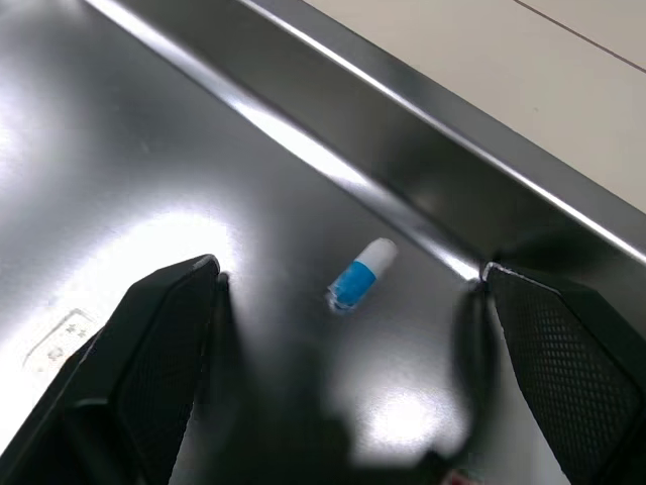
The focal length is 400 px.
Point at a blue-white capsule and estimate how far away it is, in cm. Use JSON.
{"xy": [350, 287], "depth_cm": 10.5}
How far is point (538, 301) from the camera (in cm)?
7.7
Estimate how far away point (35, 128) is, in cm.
12.3
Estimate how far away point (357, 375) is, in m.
0.100
